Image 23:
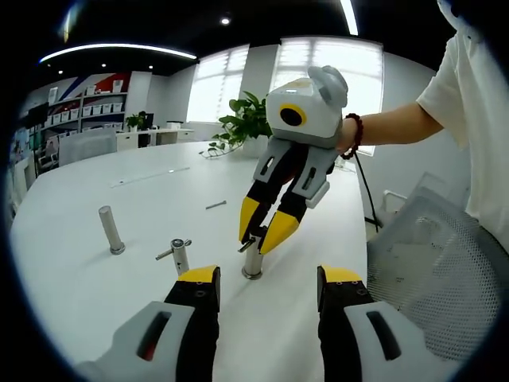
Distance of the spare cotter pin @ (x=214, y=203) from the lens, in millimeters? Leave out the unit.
340
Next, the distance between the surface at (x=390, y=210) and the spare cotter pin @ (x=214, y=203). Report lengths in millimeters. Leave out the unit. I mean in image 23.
1617
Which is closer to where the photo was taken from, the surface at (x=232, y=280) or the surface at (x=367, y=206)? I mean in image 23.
surface at (x=232, y=280)
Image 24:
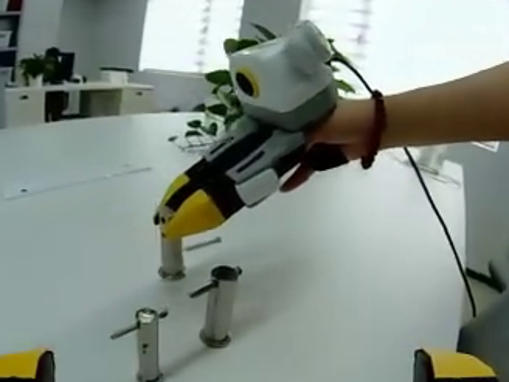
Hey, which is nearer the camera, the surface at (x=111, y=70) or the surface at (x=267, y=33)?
surface at (x=267, y=33)
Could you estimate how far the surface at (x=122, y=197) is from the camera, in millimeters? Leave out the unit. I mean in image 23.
280
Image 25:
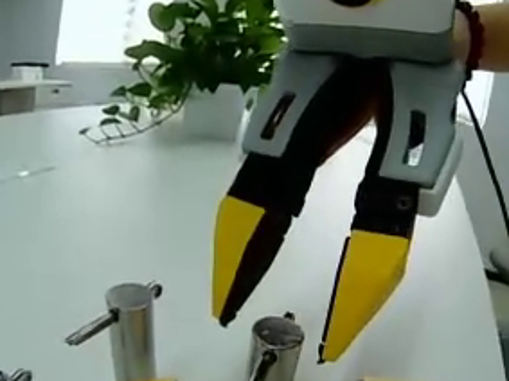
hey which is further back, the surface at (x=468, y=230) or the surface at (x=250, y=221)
surface at (x=468, y=230)
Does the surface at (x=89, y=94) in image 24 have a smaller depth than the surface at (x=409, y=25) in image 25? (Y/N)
N.
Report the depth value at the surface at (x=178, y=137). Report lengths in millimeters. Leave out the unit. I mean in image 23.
2827
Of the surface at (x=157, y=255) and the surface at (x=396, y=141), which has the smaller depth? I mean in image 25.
surface at (x=396, y=141)
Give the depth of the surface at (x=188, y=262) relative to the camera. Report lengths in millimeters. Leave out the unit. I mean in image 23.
184
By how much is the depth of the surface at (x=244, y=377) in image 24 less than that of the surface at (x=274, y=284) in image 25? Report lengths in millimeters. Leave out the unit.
79
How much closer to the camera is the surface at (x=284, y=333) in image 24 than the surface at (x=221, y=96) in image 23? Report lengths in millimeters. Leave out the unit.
2752
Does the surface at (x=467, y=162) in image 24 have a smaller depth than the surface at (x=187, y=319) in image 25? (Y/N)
N.
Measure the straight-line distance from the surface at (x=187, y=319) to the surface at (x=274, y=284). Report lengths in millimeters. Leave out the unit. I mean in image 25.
81
